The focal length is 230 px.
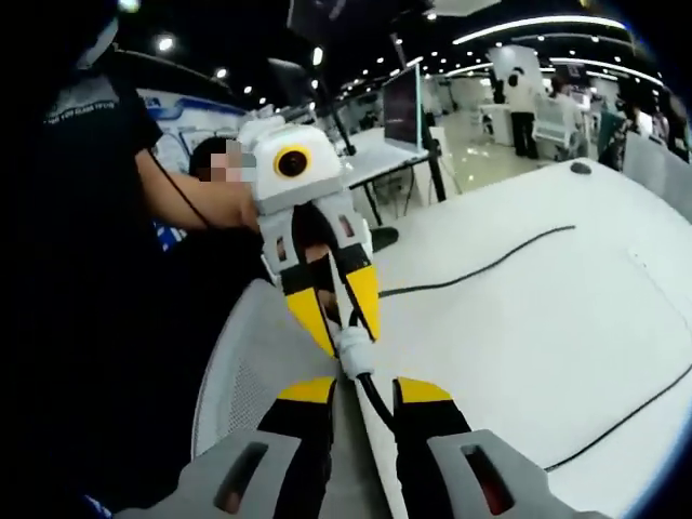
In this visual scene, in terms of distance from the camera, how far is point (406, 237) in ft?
1.702

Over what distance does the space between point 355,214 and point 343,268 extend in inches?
2.04

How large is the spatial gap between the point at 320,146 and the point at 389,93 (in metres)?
0.645

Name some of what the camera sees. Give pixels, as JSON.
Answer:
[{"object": "person", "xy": [96, 216]}]

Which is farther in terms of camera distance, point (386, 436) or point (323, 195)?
point (386, 436)

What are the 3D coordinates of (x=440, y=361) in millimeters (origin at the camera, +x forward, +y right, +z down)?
(271, 111, 123)

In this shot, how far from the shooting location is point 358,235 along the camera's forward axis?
172mm

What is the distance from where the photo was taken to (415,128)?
1.536 feet

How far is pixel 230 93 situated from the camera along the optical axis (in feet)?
8.177

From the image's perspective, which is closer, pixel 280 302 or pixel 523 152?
pixel 280 302

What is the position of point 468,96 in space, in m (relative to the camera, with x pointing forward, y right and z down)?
(3.686, 2.590, -3.972)

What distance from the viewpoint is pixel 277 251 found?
0.558ft

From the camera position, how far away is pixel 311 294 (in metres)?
0.148

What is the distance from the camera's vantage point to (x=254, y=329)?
0.864 ft

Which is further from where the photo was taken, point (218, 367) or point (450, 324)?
point (450, 324)

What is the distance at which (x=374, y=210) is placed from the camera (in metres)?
1.678

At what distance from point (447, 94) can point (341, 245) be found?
6.084m

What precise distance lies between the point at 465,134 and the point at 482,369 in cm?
495.9
